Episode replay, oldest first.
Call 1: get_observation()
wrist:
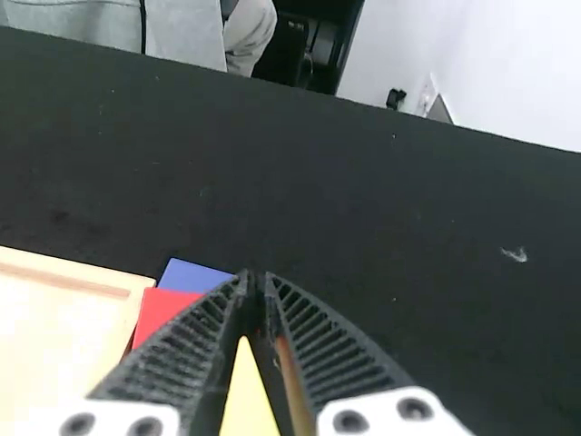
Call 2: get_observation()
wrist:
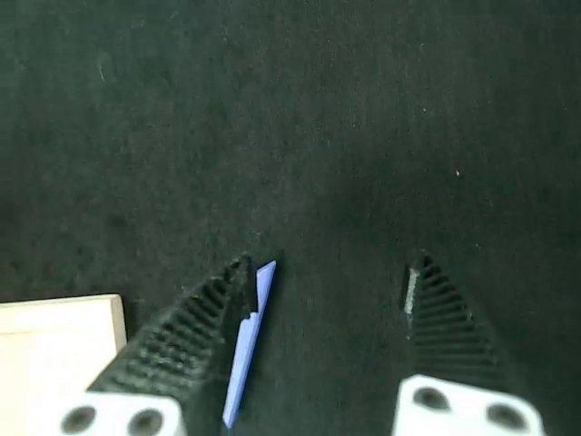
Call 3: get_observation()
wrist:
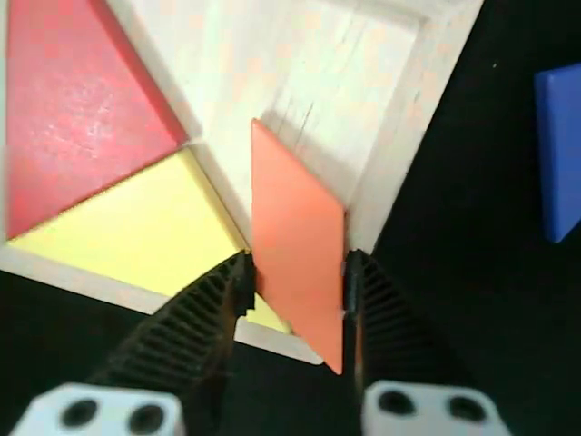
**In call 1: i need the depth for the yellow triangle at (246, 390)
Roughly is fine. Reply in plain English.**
It's roughly 19 centimetres from the lens.

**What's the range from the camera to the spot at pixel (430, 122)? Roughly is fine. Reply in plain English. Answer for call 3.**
Approximately 12 centimetres.

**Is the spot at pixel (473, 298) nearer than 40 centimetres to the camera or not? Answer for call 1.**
Yes

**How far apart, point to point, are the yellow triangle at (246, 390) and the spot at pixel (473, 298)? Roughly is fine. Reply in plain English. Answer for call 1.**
That's roughly 15 centimetres.

